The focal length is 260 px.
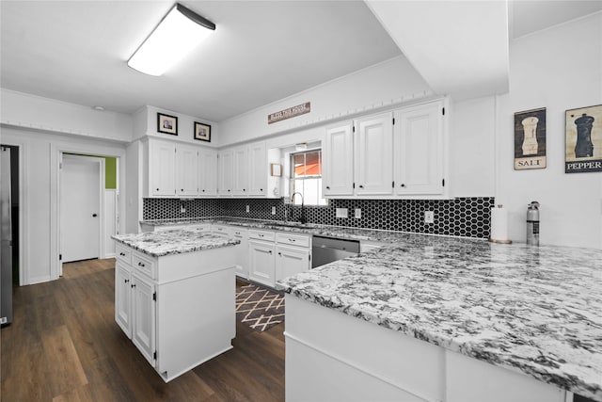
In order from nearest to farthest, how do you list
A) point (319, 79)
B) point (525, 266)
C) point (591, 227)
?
point (525, 266) → point (591, 227) → point (319, 79)

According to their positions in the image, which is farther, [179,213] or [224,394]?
[179,213]

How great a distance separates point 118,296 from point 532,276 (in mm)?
3172

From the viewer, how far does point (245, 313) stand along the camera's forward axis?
114 inches

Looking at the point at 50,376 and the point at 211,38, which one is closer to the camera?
the point at 50,376

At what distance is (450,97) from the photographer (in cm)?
248

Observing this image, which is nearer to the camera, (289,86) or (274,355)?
(274,355)

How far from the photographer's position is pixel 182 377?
1896 millimetres

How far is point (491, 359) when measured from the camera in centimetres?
60

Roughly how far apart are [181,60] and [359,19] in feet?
6.23

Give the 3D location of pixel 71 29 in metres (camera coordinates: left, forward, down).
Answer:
(2.02, 2.29, -1.51)

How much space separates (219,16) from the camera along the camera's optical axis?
2.12m

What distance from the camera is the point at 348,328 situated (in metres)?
0.88

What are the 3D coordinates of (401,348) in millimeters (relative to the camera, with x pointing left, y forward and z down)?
(-298, 772, 440)

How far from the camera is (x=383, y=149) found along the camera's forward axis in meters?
2.90

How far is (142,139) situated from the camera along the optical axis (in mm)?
4402

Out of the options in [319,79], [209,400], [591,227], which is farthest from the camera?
[319,79]

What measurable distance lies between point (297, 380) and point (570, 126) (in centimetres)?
279

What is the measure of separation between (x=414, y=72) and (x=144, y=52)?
268 cm

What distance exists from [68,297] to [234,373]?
301 cm

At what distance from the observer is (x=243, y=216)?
5180mm

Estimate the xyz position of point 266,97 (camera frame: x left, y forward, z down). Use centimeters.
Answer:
(51, 387, -154)

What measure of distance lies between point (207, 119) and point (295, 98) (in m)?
2.07
